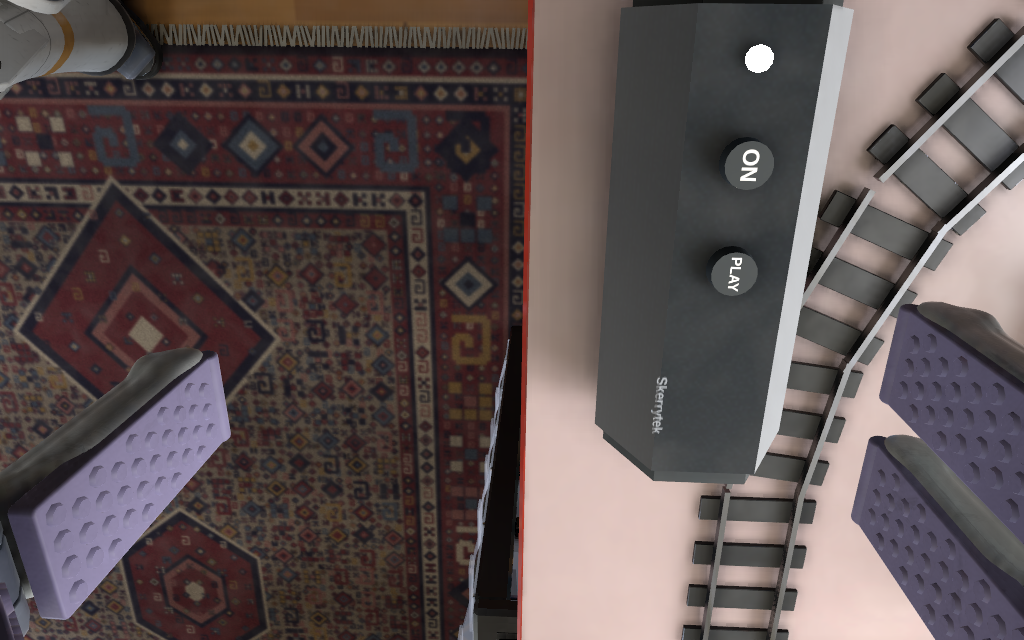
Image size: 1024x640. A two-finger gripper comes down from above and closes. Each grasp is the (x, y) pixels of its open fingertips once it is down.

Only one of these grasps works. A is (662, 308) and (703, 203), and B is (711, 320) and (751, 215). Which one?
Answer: B

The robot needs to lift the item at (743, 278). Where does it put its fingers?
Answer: [[688, 299], [775, 235]]

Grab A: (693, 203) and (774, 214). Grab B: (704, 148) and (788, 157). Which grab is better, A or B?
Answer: B

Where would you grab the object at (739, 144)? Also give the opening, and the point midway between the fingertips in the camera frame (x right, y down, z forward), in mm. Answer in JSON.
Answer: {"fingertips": [[711, 209], [779, 113]], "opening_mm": 39, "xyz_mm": [83, -56, 247]}

